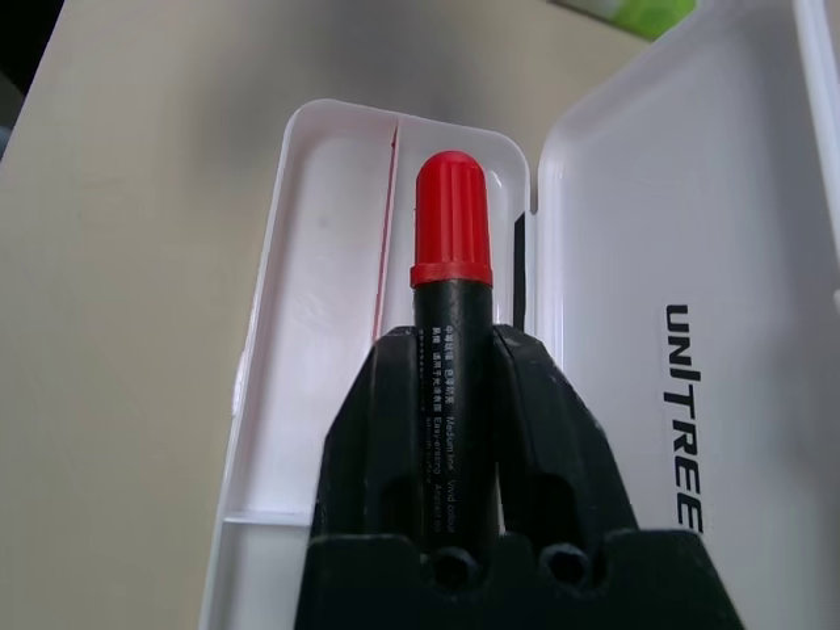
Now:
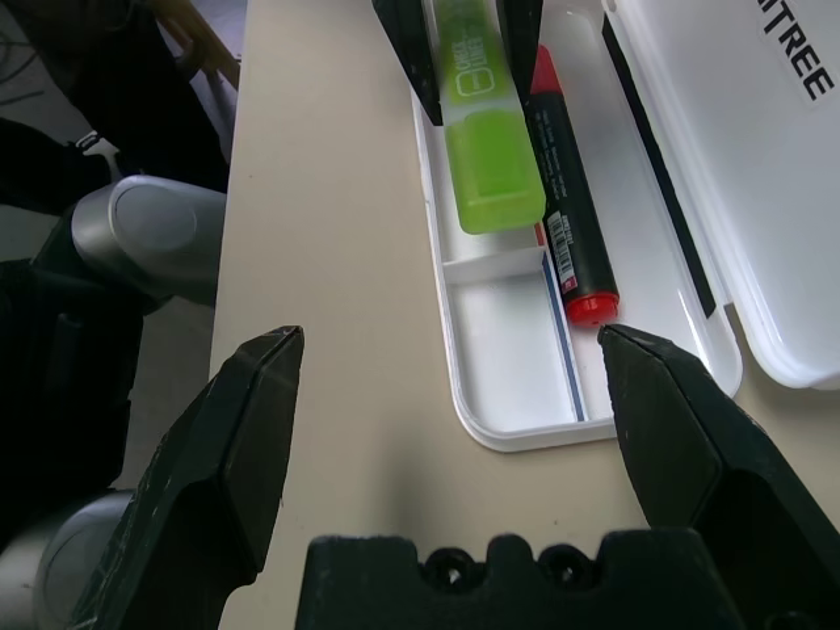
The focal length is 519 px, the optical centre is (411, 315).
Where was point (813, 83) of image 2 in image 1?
[687, 514]
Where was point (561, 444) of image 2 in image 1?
out of view
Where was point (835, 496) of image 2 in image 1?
out of view
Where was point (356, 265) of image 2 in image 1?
[114, 452]
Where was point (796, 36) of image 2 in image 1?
[690, 443]
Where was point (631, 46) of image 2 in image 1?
[537, 266]
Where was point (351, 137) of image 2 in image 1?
[169, 244]
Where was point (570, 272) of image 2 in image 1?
hidden
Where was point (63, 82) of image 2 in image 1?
out of view
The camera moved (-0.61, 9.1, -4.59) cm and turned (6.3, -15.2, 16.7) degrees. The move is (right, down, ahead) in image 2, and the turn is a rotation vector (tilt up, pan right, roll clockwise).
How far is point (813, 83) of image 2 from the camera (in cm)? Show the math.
Same point in image 1: (687, 514)
Lens distortion: small
Corrected for the turn = (687, 514) rotated by (-6.3, 15.2, -16.7) degrees = (992, 500)
Disparity in y = 500 - 83 = 417 px
Pixels from centre = 500 - 315 = 185 px
Depth = (focal length × move down - pixels from centre × move ahead) / disparity = (519 × 9.1 - 185 × (-4.59)) / 417 = (4722.9 - (-849.15)) / 417 = 5572.05 / 417 = 13.4 cm
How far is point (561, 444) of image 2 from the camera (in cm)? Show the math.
Same point in image 1: out of view, so can't triangulate
Estimated depth ≈ 16.2 cm
